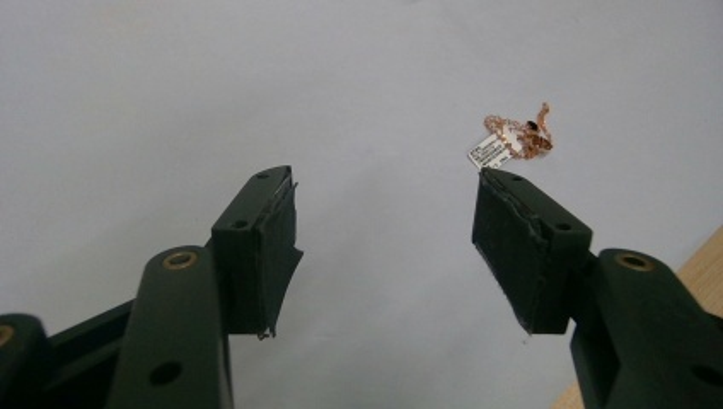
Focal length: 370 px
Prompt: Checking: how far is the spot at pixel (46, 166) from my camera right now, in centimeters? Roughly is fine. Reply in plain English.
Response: The range from the camera to the spot at pixel (46, 166) is 14 cm.

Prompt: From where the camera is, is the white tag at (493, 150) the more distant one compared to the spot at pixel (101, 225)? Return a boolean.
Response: True

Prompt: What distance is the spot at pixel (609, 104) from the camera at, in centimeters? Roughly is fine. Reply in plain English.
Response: The camera sees the spot at pixel (609, 104) at a depth of 23 cm.

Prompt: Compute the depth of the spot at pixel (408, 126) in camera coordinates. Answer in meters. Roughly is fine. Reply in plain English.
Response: Measured from the camera, the spot at pixel (408, 126) is 0.19 m away.

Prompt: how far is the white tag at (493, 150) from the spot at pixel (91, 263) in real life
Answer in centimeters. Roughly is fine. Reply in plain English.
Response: The 3D distance between the spot at pixel (91, 263) and the white tag at (493, 150) comes to 18 cm.

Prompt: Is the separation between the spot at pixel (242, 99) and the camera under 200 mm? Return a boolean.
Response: True

